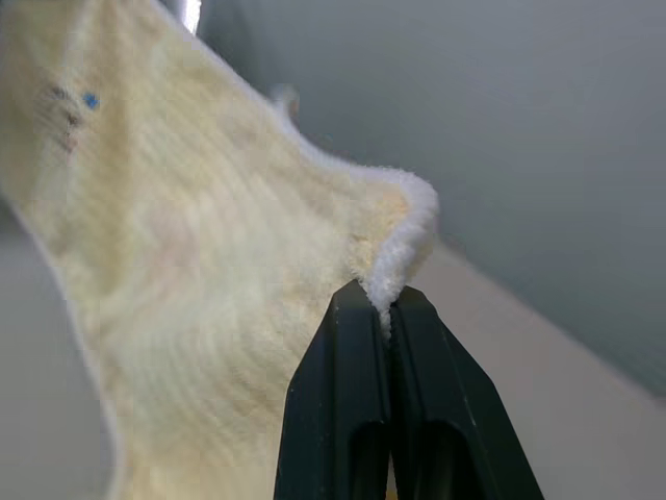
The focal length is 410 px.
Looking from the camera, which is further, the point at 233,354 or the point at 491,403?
the point at 233,354

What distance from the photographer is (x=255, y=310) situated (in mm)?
122

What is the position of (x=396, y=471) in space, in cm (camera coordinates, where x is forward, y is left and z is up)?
(7.6, -1.3, -4.1)

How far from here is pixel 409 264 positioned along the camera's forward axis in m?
0.09

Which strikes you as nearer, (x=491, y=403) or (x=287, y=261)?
(x=491, y=403)

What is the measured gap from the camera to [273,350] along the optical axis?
11.6 cm

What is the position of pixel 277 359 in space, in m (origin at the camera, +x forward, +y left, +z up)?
(0.116, 0.015, -0.031)

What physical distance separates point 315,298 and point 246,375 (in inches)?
1.33

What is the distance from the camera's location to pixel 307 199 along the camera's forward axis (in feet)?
0.41

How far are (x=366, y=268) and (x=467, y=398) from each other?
41 mm

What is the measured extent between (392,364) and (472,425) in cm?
1.7

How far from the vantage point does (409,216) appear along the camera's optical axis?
0.305ft

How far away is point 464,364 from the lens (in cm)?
6.9

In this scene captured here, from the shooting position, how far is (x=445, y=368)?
0.07 meters

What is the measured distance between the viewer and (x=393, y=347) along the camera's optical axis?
7.3 cm

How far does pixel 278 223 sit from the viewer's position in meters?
0.13

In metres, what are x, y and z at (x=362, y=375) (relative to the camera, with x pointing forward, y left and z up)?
(0.067, -0.005, -0.020)

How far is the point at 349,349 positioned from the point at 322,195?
5.7 cm

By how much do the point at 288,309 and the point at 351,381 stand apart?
5.1 centimetres
